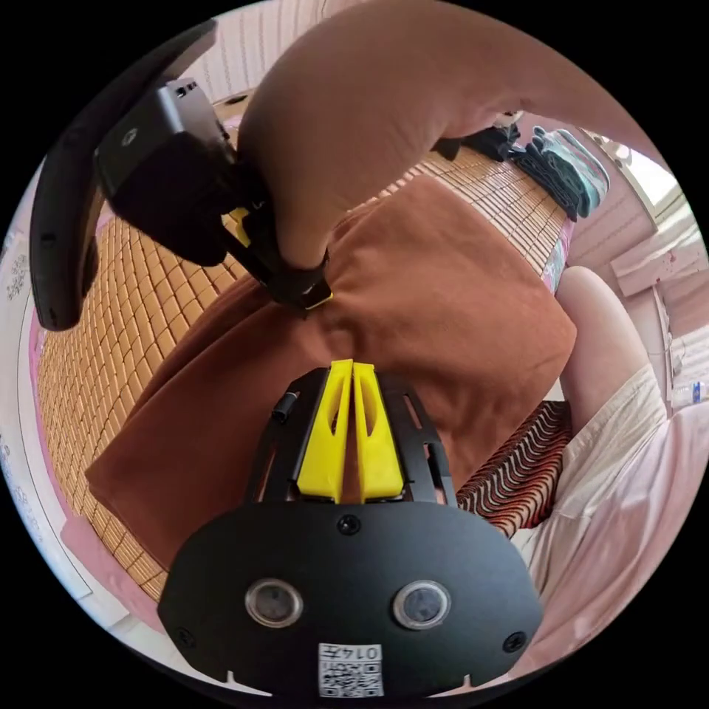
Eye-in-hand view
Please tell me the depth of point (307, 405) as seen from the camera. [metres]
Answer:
Roughly 0.089 m.
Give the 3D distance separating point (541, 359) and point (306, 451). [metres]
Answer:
roughly 0.260 m
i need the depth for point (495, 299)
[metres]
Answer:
Estimated at 0.202 m.
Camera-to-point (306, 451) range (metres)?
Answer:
0.071 m, roughly.
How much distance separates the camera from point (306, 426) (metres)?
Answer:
0.080 m, roughly.
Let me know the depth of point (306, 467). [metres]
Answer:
Approximately 0.066 m.
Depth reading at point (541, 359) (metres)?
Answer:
Somewhere near 0.183 m.
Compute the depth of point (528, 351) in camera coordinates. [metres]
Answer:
Depth: 0.186 m.
